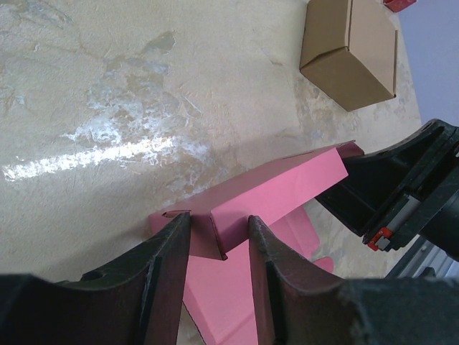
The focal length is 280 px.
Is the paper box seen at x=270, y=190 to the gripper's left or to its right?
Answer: Right.
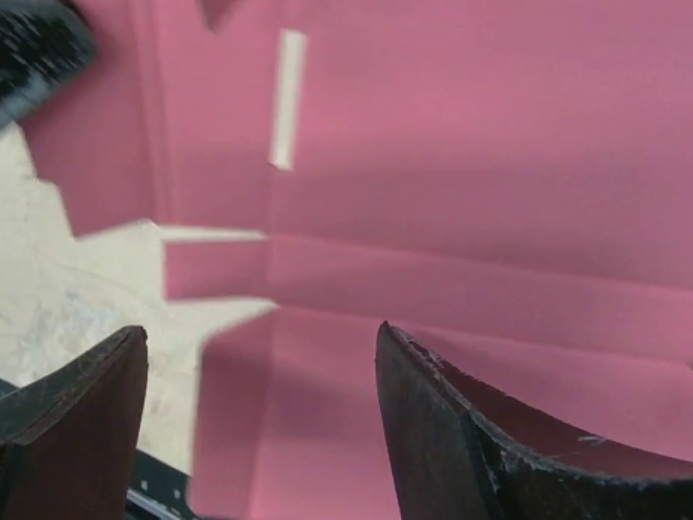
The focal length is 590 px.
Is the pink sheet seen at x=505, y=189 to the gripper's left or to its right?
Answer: Right.
